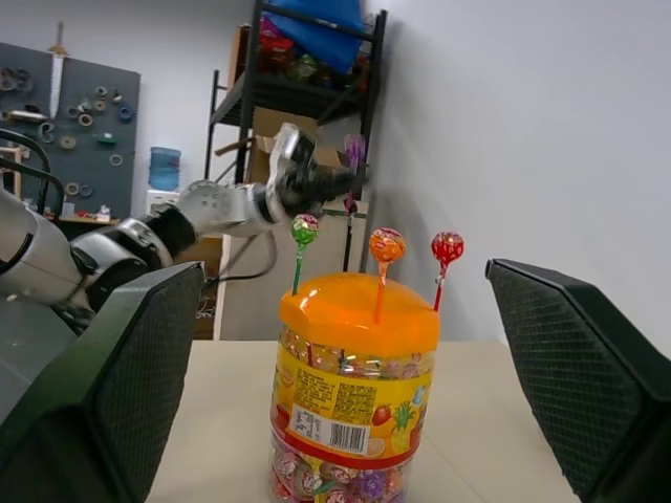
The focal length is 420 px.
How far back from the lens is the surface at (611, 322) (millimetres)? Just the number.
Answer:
66
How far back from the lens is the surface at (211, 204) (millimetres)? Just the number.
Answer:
443
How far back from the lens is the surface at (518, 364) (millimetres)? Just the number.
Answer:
89
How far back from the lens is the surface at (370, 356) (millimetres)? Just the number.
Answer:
307
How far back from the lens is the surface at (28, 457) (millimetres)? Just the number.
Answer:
52
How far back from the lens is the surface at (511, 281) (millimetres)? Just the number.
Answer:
92
